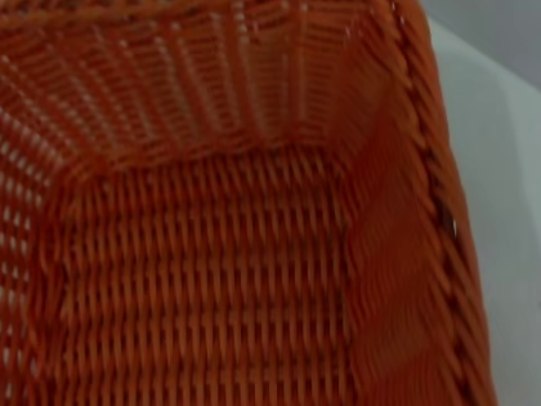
Looking at this photo, what's the depth of the point at (299,342)?
(A) 33.1 centimetres
(B) 53.5 centimetres

A

How far away does the point at (160,146) sit from the point where this was shot?
(A) 37.0 centimetres
(B) 24.3 centimetres

A

Kindly provide the distance between the point at (299,342) and the point at (500,123).
(A) 13.6 centimetres
(B) 7.5 centimetres
(C) 24.6 centimetres
(D) 4.1 centimetres

A

Tell me the distance between the camera and the point at (21,257).
(A) 56.1 centimetres
(B) 87.9 centimetres
(C) 22.8 centimetres
(D) 35.7 centimetres

D

